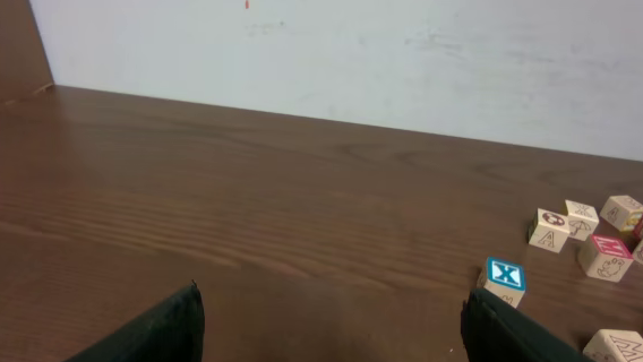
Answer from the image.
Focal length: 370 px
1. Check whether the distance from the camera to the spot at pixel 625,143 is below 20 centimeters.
No.
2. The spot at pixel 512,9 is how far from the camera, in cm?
That's 49.5 centimeters.
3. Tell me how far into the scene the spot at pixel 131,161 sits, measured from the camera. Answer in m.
The spot at pixel 131,161 sits about 0.466 meters away.
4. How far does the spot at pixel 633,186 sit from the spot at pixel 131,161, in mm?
approx 684 millimeters
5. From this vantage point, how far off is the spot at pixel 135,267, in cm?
Somewhere near 31.9 centimeters.
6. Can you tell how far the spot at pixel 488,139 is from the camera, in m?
That's 0.595 meters.
